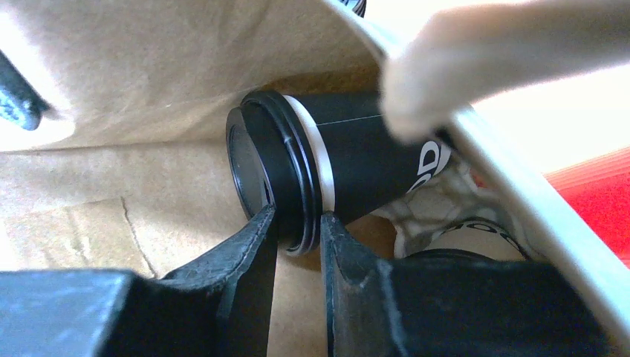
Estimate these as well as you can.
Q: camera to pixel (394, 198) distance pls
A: 18 cm
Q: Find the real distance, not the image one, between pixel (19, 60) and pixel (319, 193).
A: 10 cm
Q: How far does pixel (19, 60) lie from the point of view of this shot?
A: 7 cm
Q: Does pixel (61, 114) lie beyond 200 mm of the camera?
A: No
